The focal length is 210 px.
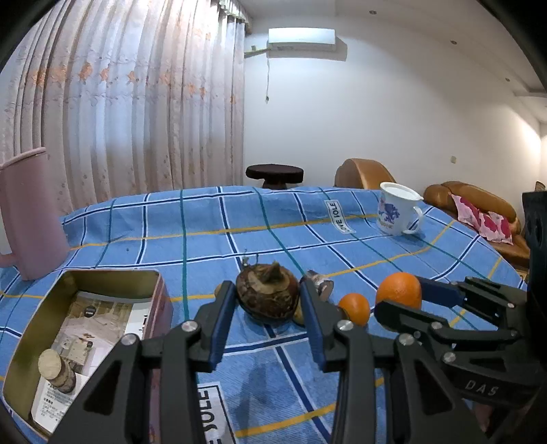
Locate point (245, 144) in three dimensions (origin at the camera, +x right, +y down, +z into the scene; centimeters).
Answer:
(-26.9, -110.8, 243.2)

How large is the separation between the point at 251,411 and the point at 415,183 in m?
2.987

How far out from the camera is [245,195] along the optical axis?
1.335 ft

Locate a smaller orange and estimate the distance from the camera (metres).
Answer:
(356, 308), 0.183 metres

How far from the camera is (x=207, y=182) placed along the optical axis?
1885 millimetres

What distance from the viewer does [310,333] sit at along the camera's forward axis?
86mm

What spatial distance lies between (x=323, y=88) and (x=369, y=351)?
8.833 ft

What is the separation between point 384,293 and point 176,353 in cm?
13.4

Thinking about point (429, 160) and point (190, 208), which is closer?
point (190, 208)

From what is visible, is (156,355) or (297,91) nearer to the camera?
(156,355)

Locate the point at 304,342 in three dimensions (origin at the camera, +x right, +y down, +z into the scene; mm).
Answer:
(35, 103, 178)

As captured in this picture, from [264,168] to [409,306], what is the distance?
216.3 cm

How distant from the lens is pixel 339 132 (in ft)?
7.175

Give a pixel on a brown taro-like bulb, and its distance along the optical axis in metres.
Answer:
(267, 295), 0.110 metres

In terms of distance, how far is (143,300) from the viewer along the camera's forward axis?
20.3 centimetres

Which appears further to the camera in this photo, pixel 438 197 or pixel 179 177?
pixel 438 197

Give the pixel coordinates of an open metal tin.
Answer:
[41,328]

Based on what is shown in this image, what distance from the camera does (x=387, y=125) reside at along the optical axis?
2.014 m

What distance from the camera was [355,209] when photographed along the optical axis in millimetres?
450

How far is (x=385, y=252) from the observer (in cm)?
32.8
